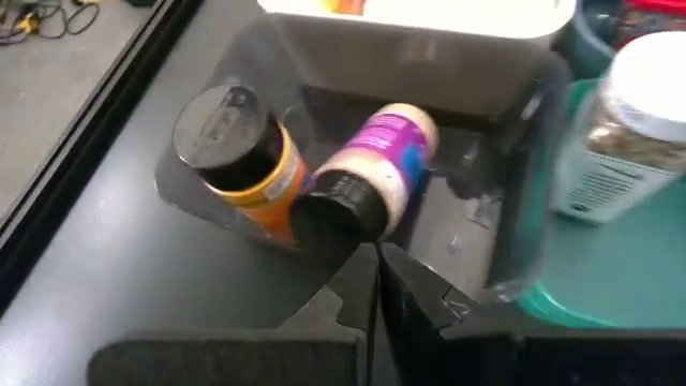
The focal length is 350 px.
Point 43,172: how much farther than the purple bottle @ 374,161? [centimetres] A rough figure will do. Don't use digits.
twelve centimetres

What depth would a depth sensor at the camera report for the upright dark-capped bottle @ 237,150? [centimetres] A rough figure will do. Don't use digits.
fourteen centimetres

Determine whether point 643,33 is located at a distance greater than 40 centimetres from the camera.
no

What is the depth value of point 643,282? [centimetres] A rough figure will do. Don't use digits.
twenty centimetres

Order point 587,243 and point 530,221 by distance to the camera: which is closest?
point 530,221

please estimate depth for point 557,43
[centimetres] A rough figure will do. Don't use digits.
twenty centimetres

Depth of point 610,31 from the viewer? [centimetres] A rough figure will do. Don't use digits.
twenty-one centimetres

